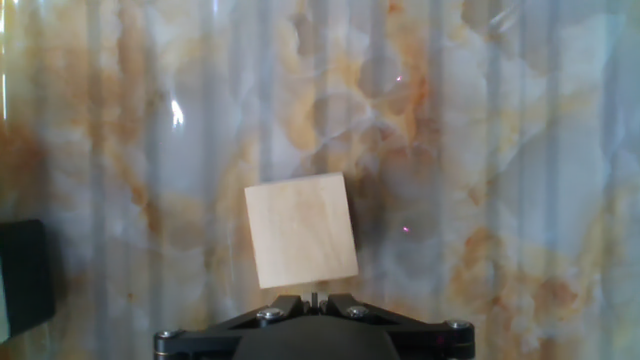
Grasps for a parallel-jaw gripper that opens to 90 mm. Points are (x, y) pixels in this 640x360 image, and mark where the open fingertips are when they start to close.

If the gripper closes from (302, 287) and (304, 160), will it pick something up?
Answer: Yes

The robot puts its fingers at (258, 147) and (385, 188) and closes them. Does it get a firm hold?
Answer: No

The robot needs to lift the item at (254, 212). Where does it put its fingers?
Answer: [[243, 232], [366, 215]]

